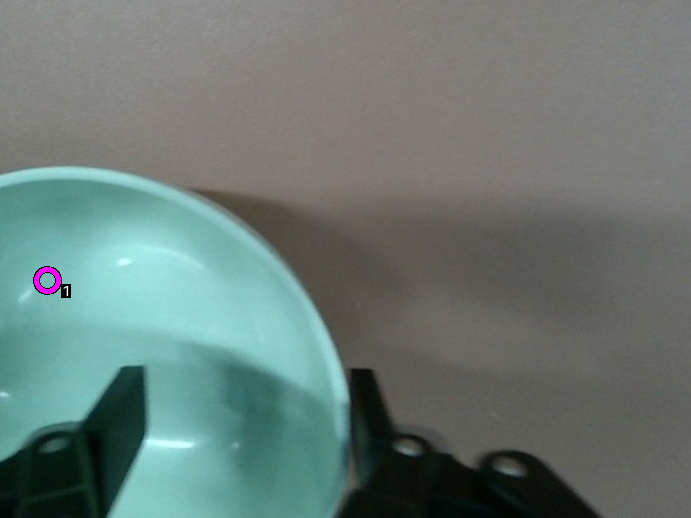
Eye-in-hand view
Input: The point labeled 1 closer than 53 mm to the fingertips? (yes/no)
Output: no
